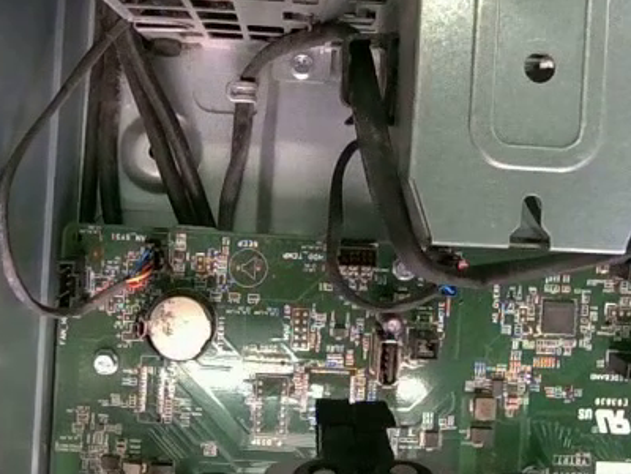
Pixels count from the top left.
Does the coin battery measure wider than 50 mm?
a: No
b: Yes
Answer:
a: No
Would the metal drive bracket have to shift to the right or to the left to be centred horizontally in the shot?
a: left
b: right
Answer:
a: left
To get to the coin battery in this view, which way must the metal drive bracket slide, left or right?
a: right
b: left
Answer:
b: left
The coin battery is where the metal drive bracket needs to go. Does it have to move closer to the camera or farther from the camera?
a: farther
b: closer
Answer:
a: farther
in the photo, does the coin battery have to go down or up to get to the metal drive bracket?
a: up
b: down
Answer:
a: up
